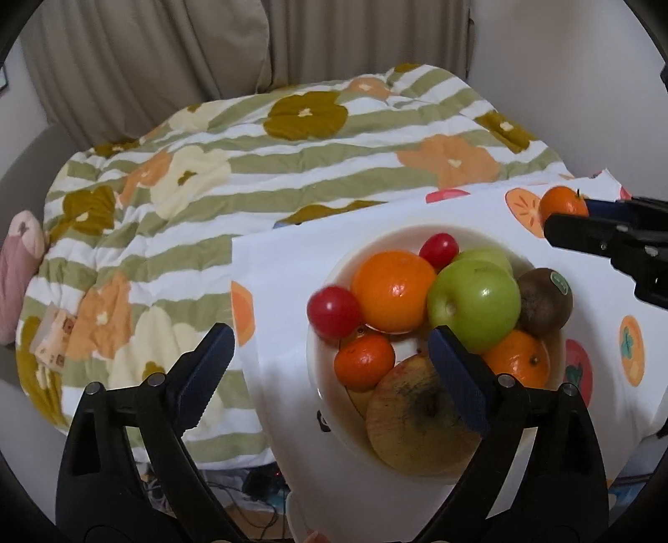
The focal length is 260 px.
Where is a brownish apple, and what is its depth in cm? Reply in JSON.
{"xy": [418, 422], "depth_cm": 9.6}
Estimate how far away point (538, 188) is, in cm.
27.3
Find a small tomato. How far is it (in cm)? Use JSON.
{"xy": [439, 249], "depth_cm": 18.7}
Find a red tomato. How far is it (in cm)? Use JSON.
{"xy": [334, 311], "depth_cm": 14.2}
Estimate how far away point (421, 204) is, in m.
0.275
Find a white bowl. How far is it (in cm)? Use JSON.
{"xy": [378, 244], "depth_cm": 19.4}
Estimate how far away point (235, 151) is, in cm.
62.7
